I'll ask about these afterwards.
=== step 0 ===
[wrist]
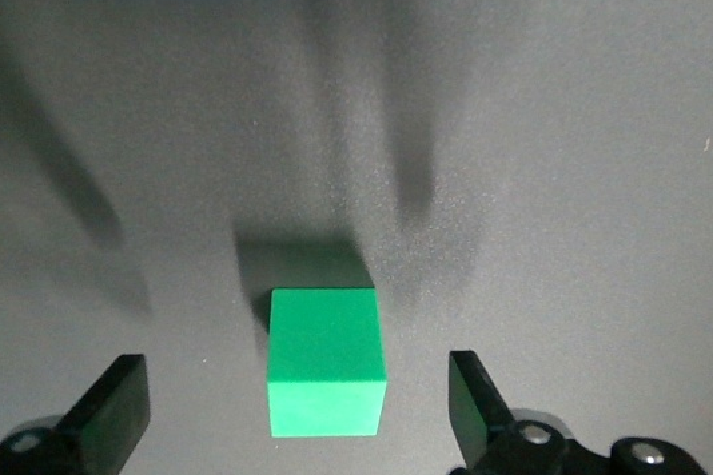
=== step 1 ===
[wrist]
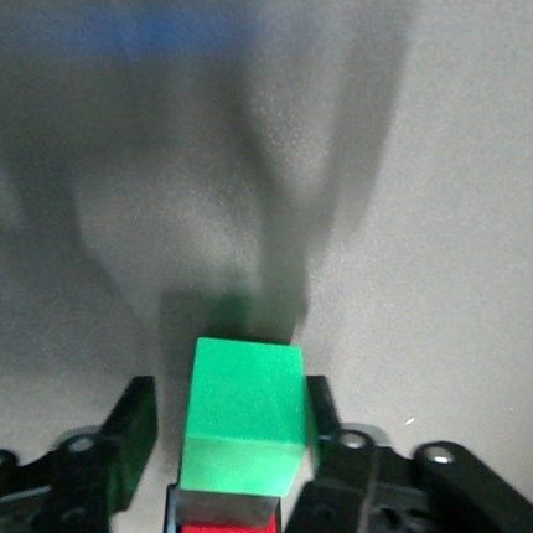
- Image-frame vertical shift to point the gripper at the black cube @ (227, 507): down
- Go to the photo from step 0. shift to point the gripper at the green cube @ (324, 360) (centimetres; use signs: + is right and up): +0.8, +1.3
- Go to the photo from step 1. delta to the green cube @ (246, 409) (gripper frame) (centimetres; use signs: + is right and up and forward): +0.6, +1.7, -2.6
